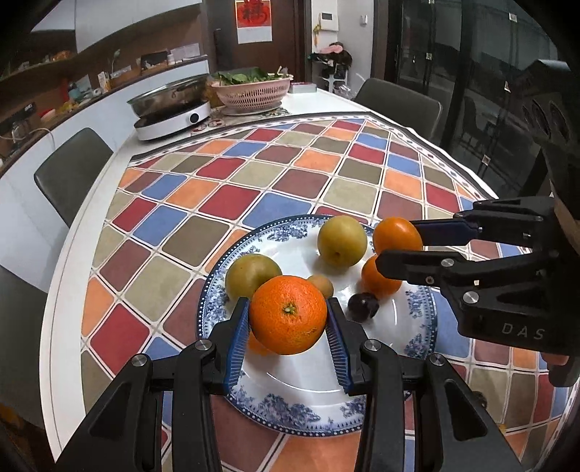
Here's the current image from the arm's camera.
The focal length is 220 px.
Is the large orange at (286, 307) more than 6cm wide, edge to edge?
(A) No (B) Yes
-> A
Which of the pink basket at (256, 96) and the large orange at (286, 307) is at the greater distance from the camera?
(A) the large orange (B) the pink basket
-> B
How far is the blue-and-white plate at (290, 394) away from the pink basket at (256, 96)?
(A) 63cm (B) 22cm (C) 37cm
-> A
